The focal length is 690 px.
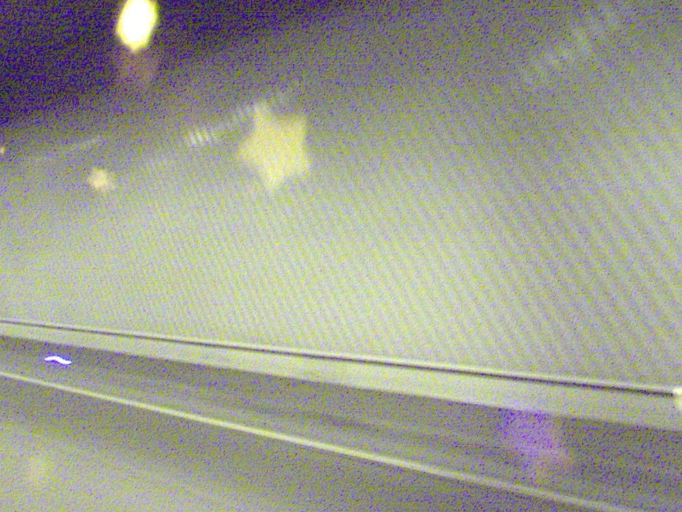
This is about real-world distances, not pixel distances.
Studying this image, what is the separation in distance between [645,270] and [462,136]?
188 centimetres

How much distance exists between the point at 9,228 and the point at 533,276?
391 inches

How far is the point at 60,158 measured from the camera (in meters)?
10.8

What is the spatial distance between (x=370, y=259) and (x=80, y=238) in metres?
5.69

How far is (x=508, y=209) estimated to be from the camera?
19.5 ft

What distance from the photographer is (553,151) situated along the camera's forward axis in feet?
18.6

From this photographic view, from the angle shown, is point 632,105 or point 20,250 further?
point 20,250

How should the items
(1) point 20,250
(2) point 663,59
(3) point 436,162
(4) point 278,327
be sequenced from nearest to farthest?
(2) point 663,59 → (3) point 436,162 → (4) point 278,327 → (1) point 20,250

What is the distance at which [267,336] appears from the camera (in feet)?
26.0

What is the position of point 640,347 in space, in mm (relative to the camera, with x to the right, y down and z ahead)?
(2258, 669, 5272)

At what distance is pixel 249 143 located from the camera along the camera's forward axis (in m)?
7.88

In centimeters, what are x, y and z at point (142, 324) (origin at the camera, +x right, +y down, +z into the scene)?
(-282, 94, 962)

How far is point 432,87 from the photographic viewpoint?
634 cm

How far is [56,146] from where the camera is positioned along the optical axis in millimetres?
10835

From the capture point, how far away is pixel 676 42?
5.03 metres

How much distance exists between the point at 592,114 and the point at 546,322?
64.9 inches

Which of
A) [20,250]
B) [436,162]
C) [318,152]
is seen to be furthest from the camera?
[20,250]

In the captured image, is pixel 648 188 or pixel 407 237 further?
pixel 407 237

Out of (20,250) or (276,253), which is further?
(20,250)

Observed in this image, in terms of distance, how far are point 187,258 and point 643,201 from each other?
553 centimetres

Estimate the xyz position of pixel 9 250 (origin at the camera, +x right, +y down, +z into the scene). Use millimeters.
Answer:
(-5976, -87, 12148)

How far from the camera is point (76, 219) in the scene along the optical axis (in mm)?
10539

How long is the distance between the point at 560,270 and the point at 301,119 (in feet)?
10.5
